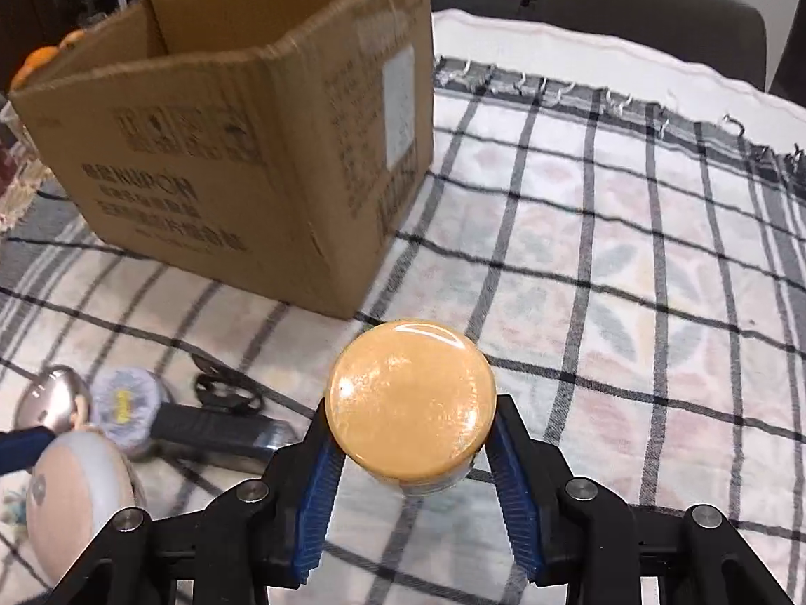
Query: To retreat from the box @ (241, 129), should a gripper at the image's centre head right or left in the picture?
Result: right
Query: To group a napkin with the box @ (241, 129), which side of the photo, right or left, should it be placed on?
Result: left
